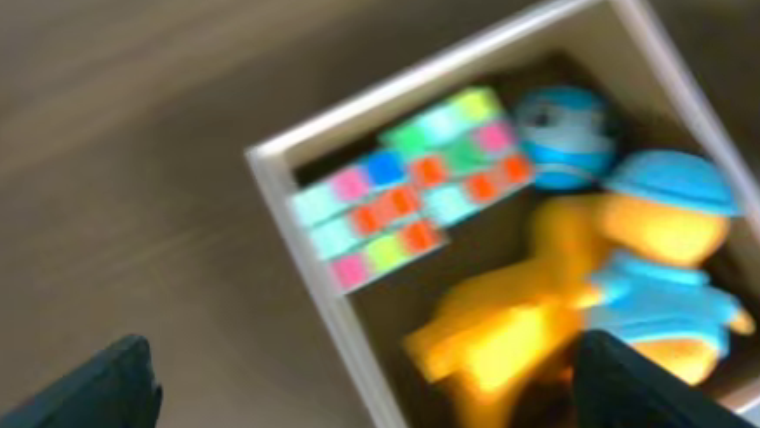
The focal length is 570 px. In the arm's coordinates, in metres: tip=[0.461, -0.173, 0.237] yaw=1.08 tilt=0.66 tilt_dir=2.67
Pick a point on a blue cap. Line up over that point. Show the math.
Blue cap: at (672, 178)
Where the gripper would land: (374, 302)
Gap right in the image ≈ 0.130 m
Gap up in the image ≈ 0.057 m
Image right, in the arm's axes = (cos(yaw), sin(yaw)) = (cos(1.08), sin(1.08)) = (0.471, 0.882)
Image up, in the arm's axes = (-sin(yaw), cos(yaw)) = (-0.882, 0.471)
Move = gap right × image right + gap up × image up = 0.130 × (0.471, 0.882) + 0.057 × (-0.882, 0.471) = (0.011, 0.142) m
Goal = tip + move = (0.461, -0.173) + (0.011, 0.142) = (0.472, -0.031) m
Length of the move = √(0.011² + 0.142²) = 0.142 m
Lined up already (within 0.02 m)? 0.142 ≥ 0.02, so no
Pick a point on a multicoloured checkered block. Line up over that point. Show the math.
Multicoloured checkered block: at (456, 145)
Where the gripper would land: (374, 302)
Gap right in the image ≈ 0.043 m
Gap up in the image ≈ 0.082 m
Image right, in the arm's axes = (cos(yaw), sin(yaw)) = (cos(1.08), sin(1.08)) = (0.471, 0.882)
Image up, in the arm's axes = (-sin(yaw), cos(yaw)) = (-0.882, 0.471)
Move = gap right × image right + gap up × image up = 0.043 × (0.471, 0.882) + 0.082 × (-0.882, 0.471) = (-0.052, 0.077) m
Goal = tip + move = (0.461, -0.173) + (-0.052, 0.077) = (0.409, -0.096) m
Length of the move = √((-0.052)² + 0.077²) = 0.093 m
Lined up already (within 0.02 m)? 0.093 ≥ 0.02, so no
